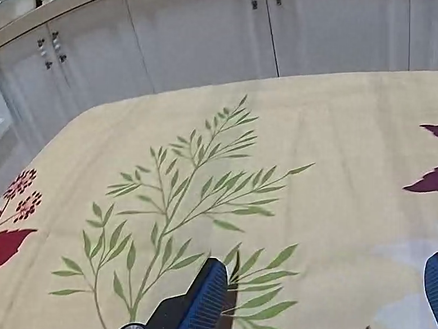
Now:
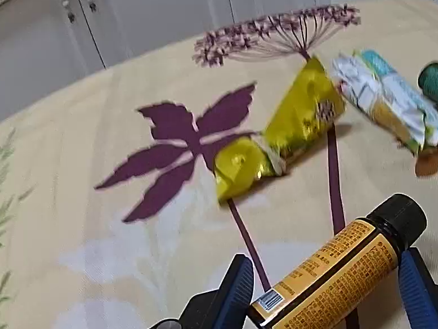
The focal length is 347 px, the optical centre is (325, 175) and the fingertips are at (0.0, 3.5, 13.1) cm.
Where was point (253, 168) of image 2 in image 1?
out of view
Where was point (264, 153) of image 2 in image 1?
out of view
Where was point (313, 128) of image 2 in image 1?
out of view
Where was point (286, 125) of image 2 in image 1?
out of view
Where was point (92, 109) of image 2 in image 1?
[364, 109]
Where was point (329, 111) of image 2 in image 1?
out of view
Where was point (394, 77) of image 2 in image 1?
out of view
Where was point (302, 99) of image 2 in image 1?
out of view
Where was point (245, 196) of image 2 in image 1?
out of view
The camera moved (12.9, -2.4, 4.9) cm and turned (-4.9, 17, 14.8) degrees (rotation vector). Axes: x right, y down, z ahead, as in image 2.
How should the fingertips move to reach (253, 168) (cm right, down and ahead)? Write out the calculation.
In image 1: out of view, so can't triangulate
Depth: about 17.2 cm
Right of the camera = (x - centre x) * depth / focal length = (253 - 325) * 17.2 / 347 = -3.6 cm
Down from the camera = (y - centre y) * depth / focal length = (168 - 175) * 17.2 / 347 = -0.3 cm
From the fingertips = (right, down, depth) - fingertips = (-3.6, -0.3, 17.2) - (0.0, 3.5, 13.1) = (-3.6, -3.8, 4.1) cm
Between the fingers? no
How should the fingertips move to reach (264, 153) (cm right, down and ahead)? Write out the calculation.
In image 1: out of view, so can't triangulate
Depth: about 17.6 cm
Right of the camera = (x - centre x) * depth / focal length = (264 - 325) * 17.6 / 347 = -3.1 cm
Down from the camera = (y - centre y) * depth / focal length = (153 - 175) * 17.6 / 347 = -1.1 cm
From the fingertips = (right, down, depth) - fingertips = (-3.1, -1.1, 17.6) - (0.0, 3.5, 13.1) = (-3.1, -4.6, 4.5) cm
Between the fingers? no
